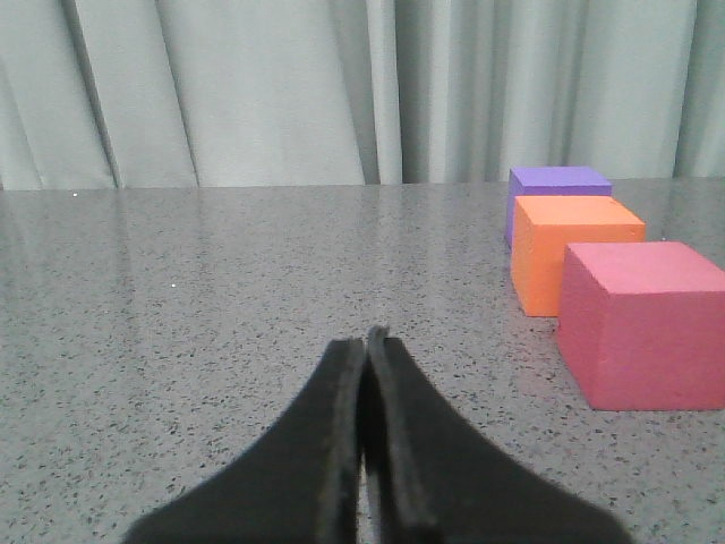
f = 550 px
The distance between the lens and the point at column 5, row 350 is 31.9cm.
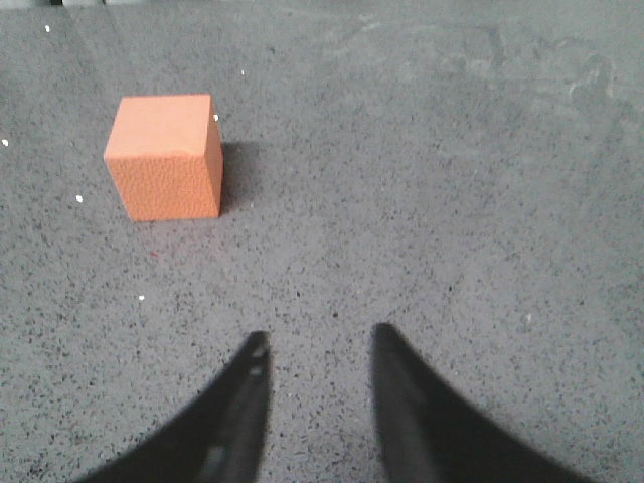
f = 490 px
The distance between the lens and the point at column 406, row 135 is 40.4cm.
